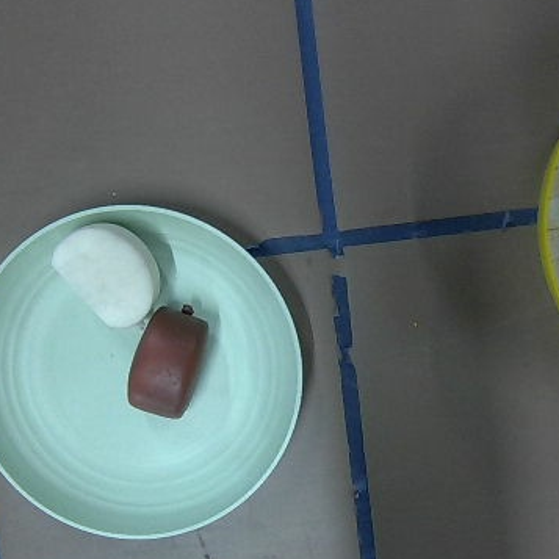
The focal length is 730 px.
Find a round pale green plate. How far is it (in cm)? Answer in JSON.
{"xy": [116, 470], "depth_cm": 45.6}
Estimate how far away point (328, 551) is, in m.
0.47
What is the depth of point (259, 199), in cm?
44.5
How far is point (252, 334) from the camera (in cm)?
44.5
